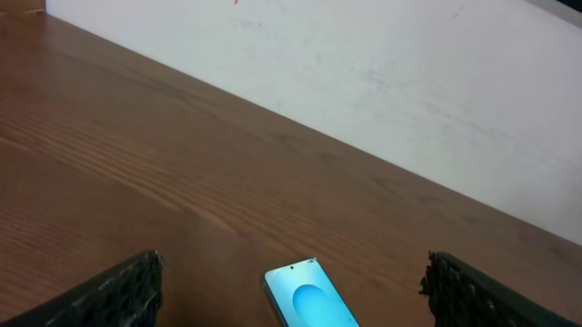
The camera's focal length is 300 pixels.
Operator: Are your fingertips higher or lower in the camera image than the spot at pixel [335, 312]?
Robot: higher
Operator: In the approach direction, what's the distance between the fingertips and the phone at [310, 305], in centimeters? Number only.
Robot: 11.5
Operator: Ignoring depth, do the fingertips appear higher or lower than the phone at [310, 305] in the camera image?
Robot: higher
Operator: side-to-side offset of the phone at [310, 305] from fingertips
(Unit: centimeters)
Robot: 1.6 to the right
